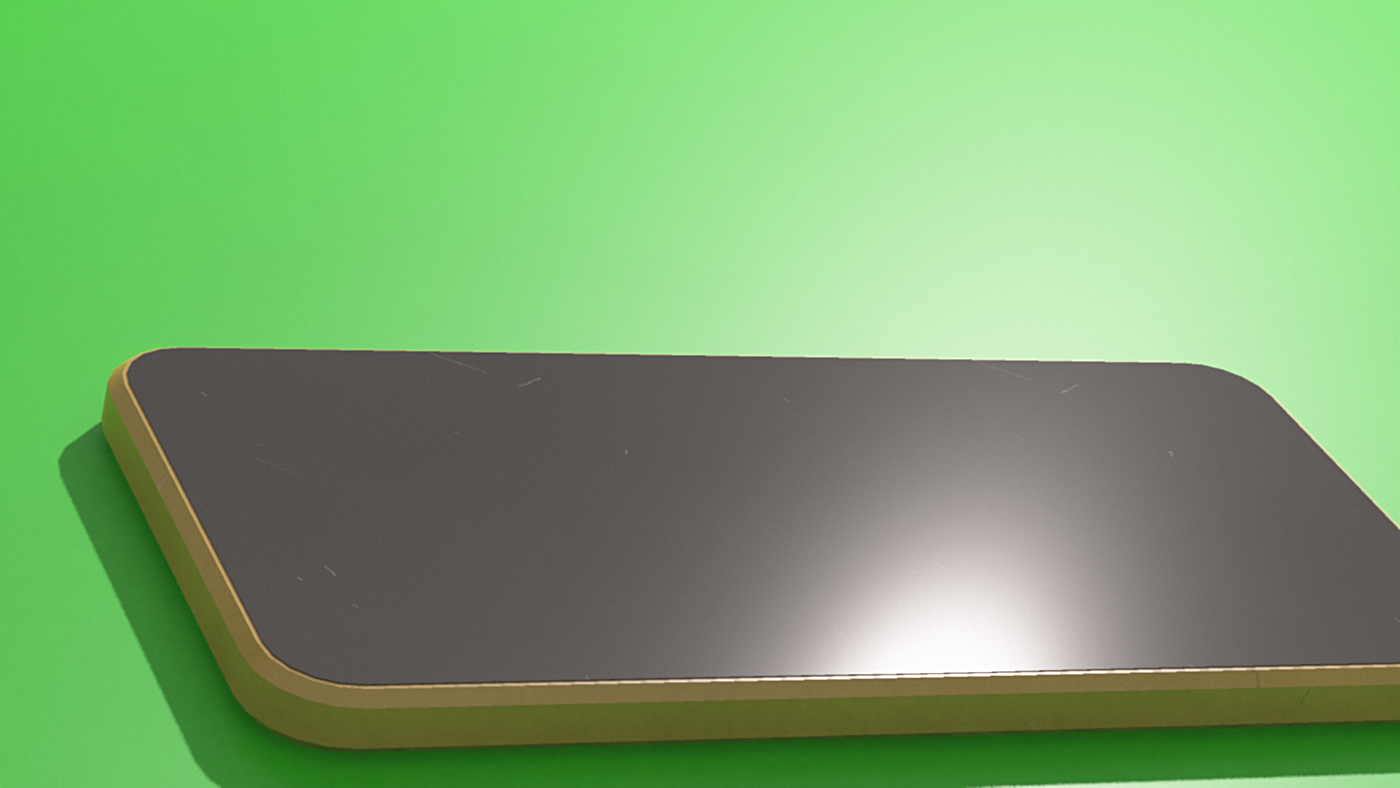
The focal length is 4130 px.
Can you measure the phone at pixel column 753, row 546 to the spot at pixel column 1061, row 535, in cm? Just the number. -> 4.2
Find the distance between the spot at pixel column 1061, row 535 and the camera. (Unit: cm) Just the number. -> 49.4
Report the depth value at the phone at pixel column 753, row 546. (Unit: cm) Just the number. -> 47.5
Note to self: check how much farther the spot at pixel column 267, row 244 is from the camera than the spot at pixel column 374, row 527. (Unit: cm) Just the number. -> 7.7
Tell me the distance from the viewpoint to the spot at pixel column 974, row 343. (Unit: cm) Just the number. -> 55.6
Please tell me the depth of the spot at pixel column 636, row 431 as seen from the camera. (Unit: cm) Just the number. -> 49.4
